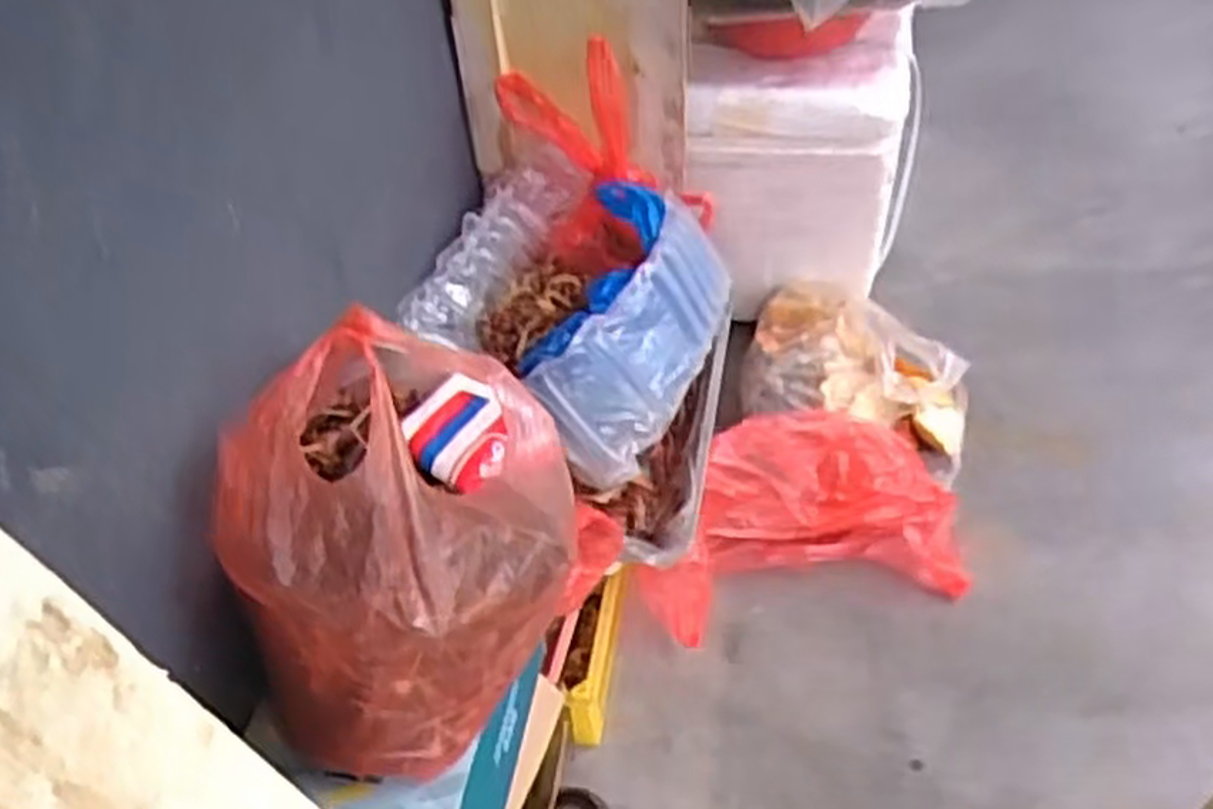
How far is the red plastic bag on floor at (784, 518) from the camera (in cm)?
124.5
